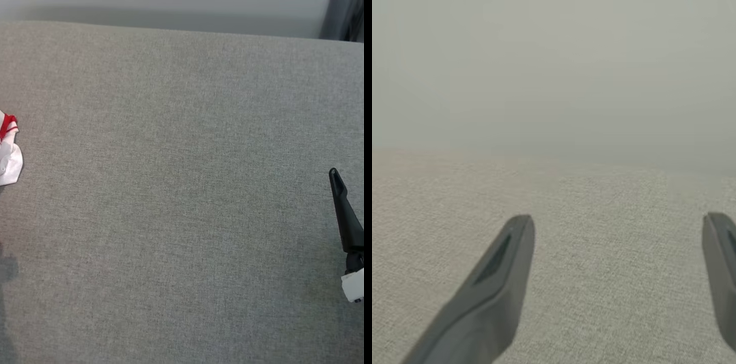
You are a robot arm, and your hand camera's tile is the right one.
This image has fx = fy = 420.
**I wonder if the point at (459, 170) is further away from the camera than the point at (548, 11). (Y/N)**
N

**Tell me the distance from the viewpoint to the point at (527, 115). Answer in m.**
0.763 metres

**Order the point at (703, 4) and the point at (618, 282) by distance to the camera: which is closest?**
The point at (618, 282)

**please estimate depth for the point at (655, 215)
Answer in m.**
0.291 metres

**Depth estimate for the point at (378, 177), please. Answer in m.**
0.469 metres

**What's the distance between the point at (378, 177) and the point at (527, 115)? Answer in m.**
0.344 metres

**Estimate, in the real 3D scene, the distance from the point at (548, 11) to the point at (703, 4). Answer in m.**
0.237 metres

